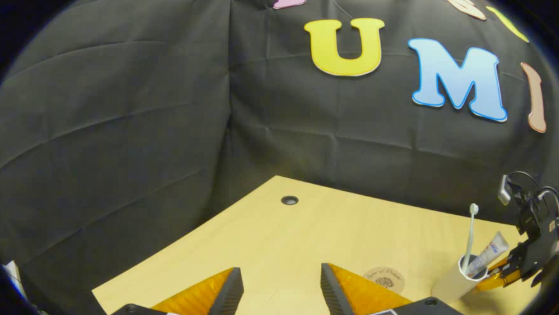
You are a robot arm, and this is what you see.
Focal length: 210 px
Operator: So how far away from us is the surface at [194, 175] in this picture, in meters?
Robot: 1.061 meters
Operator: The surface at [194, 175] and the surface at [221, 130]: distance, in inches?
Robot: 13.5 inches
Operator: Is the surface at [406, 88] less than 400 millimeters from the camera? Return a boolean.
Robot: false
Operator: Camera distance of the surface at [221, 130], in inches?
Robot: 46.7 inches
